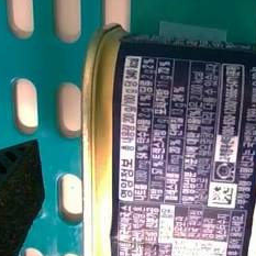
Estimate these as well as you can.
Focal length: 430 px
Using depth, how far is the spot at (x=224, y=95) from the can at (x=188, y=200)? 0.030 metres
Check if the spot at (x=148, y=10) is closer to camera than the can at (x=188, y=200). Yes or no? no
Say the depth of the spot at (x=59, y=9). 0.165 metres
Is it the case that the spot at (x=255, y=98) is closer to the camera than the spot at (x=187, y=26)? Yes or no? yes
